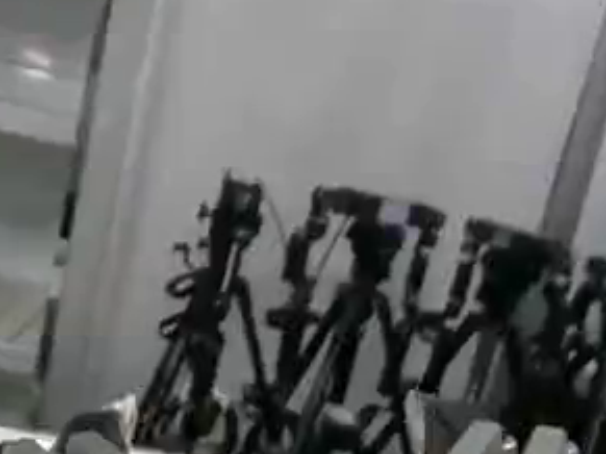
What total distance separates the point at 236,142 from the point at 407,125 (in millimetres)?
414

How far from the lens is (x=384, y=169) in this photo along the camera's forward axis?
1.697 meters

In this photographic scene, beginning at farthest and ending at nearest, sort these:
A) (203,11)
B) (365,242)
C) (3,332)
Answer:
(203,11), (365,242), (3,332)

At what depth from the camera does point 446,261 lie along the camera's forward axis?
1729 millimetres

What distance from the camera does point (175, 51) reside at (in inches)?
61.09

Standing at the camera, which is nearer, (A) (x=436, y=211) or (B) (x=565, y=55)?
(A) (x=436, y=211)

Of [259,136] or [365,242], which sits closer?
[365,242]

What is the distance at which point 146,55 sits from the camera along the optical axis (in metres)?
1.522

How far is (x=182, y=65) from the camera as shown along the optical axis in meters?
1.558

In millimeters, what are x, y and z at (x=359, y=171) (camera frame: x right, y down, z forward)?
(132, -130, 1684)

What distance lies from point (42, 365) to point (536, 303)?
2.903 ft

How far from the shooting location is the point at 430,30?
5.455 ft

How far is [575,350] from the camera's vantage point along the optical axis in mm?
1334

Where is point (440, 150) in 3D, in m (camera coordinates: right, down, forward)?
(0.330, -0.182, 1.717)

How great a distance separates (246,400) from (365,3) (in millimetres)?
945

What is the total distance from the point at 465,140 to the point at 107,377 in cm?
102.8

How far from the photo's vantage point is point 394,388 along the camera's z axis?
1.391 meters

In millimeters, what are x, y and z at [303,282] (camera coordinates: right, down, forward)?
(-2, 98, 1219)

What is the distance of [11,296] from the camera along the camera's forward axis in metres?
1.297

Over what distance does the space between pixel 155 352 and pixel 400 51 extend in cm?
91.3

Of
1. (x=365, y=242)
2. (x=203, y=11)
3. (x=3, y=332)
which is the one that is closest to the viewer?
(x=3, y=332)

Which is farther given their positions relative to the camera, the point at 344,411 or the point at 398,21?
the point at 398,21

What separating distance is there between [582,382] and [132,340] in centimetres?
96.4
